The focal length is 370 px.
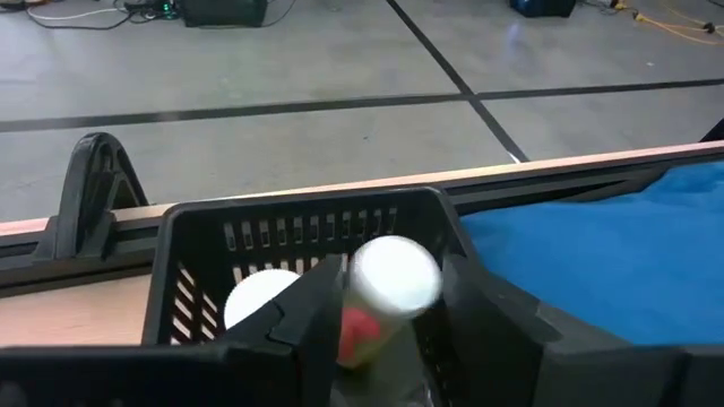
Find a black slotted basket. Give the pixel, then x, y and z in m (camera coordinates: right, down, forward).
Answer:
[199, 260], at (-0.064, 0.021, 0.142)

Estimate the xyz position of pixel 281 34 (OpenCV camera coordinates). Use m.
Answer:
(-0.525, -1.091, 2.299)

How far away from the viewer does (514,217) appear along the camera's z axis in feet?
0.508

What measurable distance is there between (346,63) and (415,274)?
2206 mm

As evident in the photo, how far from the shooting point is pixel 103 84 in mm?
1764

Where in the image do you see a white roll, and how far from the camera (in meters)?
[389,277], 0.095 meters

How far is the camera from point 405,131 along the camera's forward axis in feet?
5.719

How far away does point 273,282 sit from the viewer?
106 millimetres

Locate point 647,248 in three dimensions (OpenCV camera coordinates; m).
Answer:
(0.109, 0.016, 0.139)

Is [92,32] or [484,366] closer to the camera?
[484,366]

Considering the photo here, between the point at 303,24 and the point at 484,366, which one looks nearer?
the point at 484,366

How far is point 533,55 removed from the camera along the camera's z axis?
245.0 cm

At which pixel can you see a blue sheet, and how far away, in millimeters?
[612, 249], 138 millimeters

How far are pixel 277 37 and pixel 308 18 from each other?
1.199 feet

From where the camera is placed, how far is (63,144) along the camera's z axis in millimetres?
1475

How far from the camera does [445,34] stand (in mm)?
2538

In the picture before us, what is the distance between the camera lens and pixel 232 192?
1.387 meters

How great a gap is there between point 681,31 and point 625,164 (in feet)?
13.184

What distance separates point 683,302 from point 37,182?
178.7 cm

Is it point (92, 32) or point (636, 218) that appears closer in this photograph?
point (636, 218)
